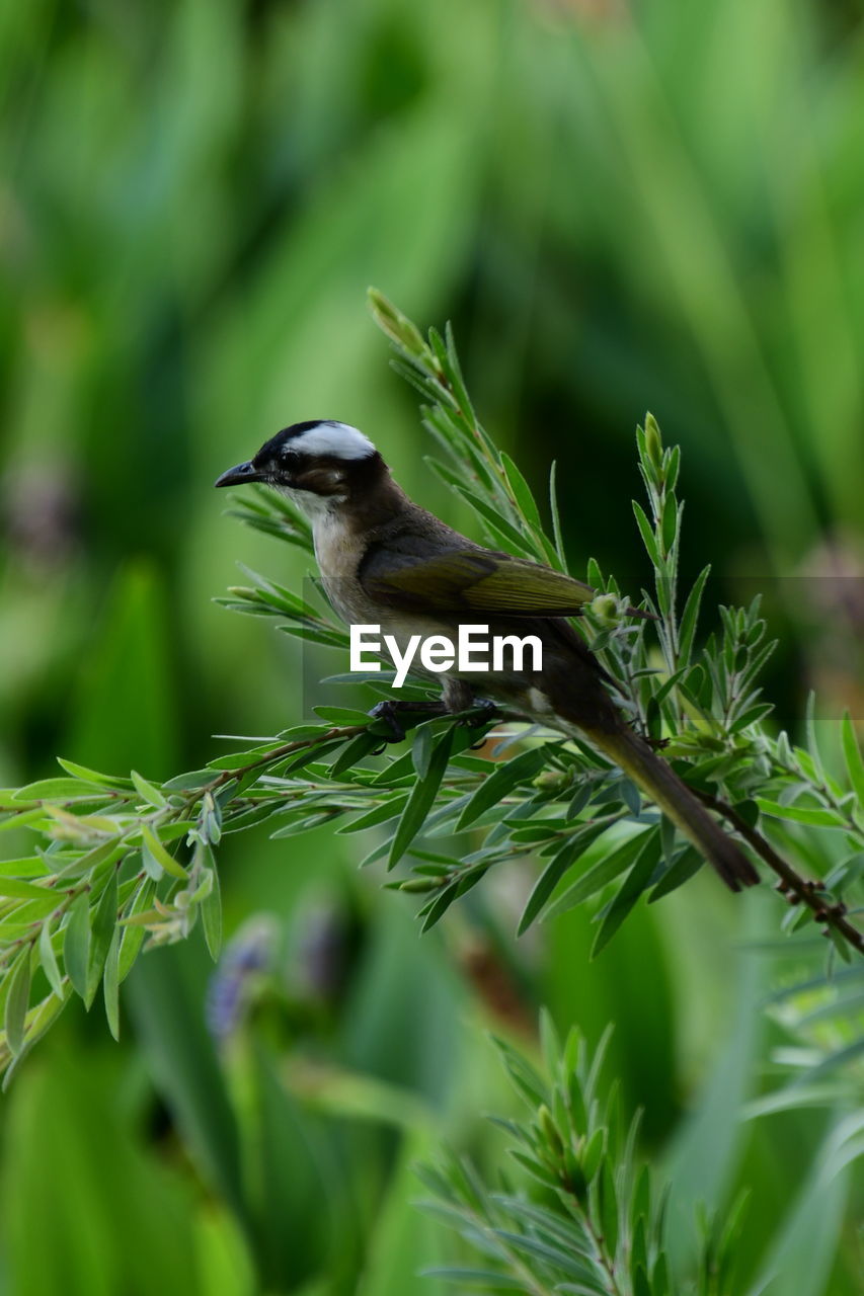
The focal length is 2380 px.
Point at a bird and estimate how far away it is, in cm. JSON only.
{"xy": [457, 593], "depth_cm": 63.4}
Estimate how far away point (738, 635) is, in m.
0.61
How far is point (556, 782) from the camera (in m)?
0.62
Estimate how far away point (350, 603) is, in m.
0.65
